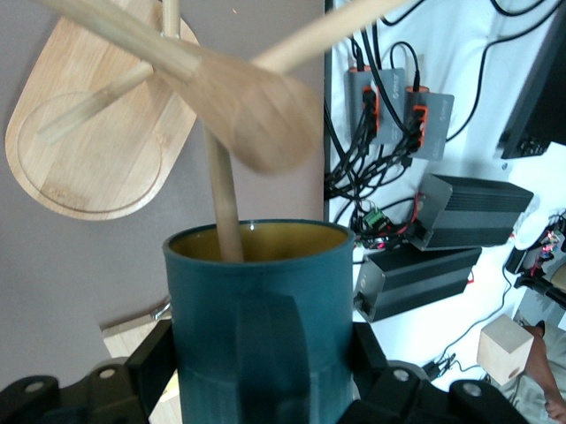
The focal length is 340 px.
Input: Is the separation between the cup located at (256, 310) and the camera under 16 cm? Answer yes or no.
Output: yes
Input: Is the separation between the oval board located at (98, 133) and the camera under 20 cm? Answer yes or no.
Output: no
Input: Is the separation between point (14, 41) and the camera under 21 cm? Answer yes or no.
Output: no
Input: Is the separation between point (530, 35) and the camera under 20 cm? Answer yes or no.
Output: no
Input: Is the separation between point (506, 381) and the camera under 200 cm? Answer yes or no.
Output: yes
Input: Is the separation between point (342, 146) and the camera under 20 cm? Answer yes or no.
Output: no
